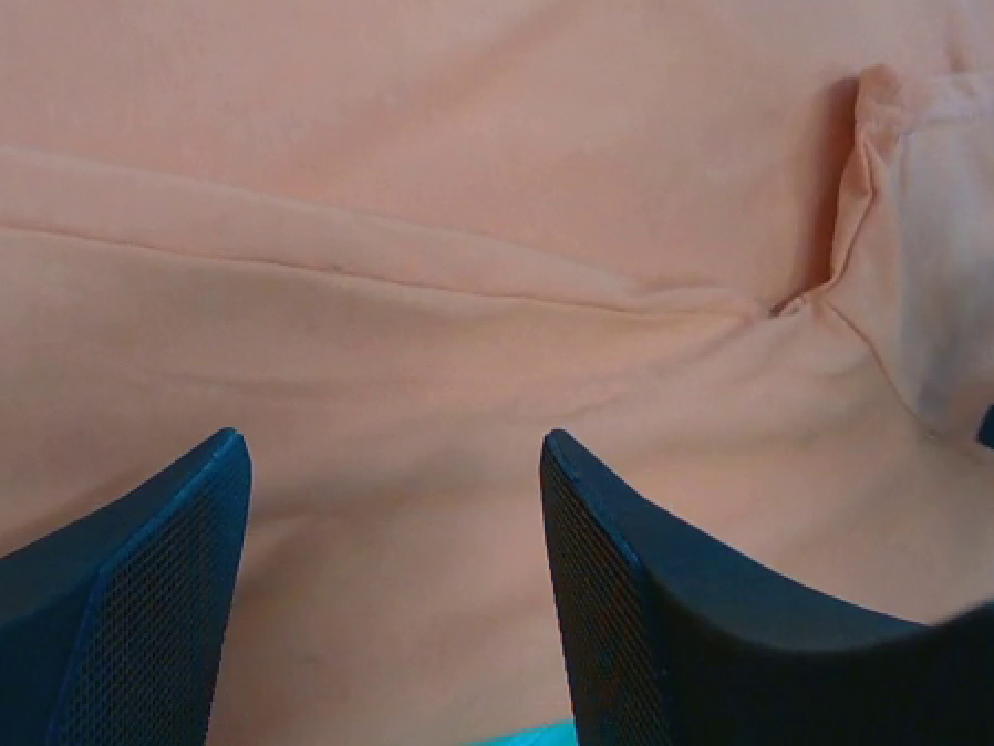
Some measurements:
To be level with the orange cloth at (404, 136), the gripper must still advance 8.7 centimetres.
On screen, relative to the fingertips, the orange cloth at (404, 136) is higher.
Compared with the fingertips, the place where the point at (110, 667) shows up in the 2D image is lower.
